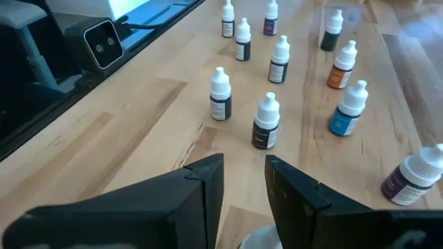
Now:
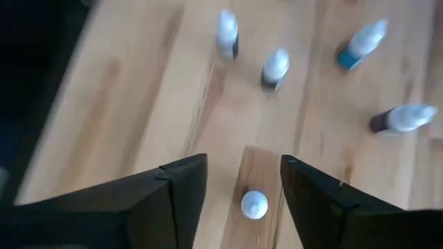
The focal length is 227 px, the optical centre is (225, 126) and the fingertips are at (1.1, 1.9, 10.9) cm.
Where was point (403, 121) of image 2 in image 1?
[420, 167]
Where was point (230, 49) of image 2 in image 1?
[223, 107]
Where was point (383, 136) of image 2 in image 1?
[401, 202]
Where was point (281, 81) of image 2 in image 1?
[273, 139]
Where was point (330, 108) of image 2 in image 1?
[330, 170]
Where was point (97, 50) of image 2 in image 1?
[95, 106]
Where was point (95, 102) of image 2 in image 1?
[71, 143]
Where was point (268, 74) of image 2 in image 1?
[258, 126]
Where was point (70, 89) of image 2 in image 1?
[48, 134]
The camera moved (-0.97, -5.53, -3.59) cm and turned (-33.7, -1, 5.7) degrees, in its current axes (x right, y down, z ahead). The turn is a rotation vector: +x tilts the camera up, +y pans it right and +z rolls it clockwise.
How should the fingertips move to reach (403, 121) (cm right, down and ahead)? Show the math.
Match in image 1: (420, 167)
Lens distortion: small
With the camera's turn undone = (420, 167) rotated by (33.7, 1, -5.7) degrees = (444, 4)
Parallax in y = 4 - 121 = -117 px
Pixels from centre = 4 - 126 = -122 px
Depth = (focal length * move down - pixels from centre * move ahead) / parallax = (227 * (-5.53) - (-122) * (-3.59)) / (-117) = (-1255.31 - 437.98) / (-117) = -1693.29 / (-117) = 14.5 cm
Right of the camera ~ 11.6 cm
Down from the camera ~ -0.3 cm
Offset = (right, down, depth) - fingertips = (11.6, -0.3, 14.5) - (1.1, 1.9, 10.9) = (10.5, -2.2, 3.6) cm
Between the fingers? no
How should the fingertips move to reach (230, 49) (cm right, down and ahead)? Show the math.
Match in image 1: (223, 107)
Lens distortion: small
With the camera's turn undone = (223, 107) rotated by (33.7, 1, -5.7) degrees = (217, -54)
Parallax in y = -54 - 49 = -103 px
Pixels from centre = -54 - 126 = -180 px
Depth = (focal length * move down - pixels from centre * move ahead) / parallax = (227 * (-5.53) - (-180) * (-3.59)) / (-103) = (-1255.31 - 646.2) / (-103) = -1901.51 / (-103) = 18.5 cm
Right of the camera = (x - centre x) * depth / focal length = (230 - 225) * 18.5 / 227 = 0.4 cm
Down from the camera = (y - centre y) * depth / focal length = (49 - 126) * 18.5 / 227 = -6.3 cm
Offset = (right, down, depth) - fingertips = (0.4, -6.3, 18.5) - (1.1, 1.9, 10.9) = (-0.7, -8.2, 7.6) cm
Between the fingers? no
